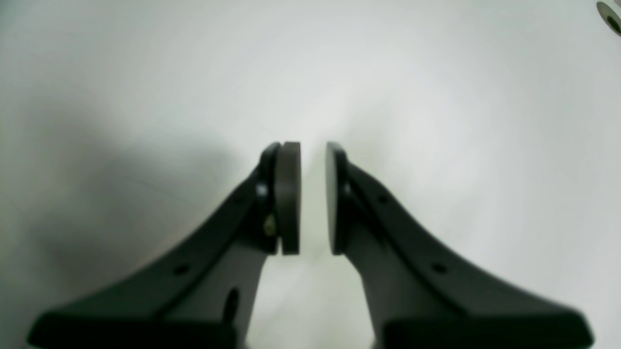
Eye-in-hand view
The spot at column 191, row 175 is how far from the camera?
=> 24.1 centimetres.
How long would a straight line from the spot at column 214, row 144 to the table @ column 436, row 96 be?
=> 24.5 centimetres.
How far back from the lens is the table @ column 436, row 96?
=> 29.8 centimetres.
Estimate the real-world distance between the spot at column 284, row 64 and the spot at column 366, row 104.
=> 9.9 centimetres.
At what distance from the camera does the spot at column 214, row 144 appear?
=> 25.2 centimetres.
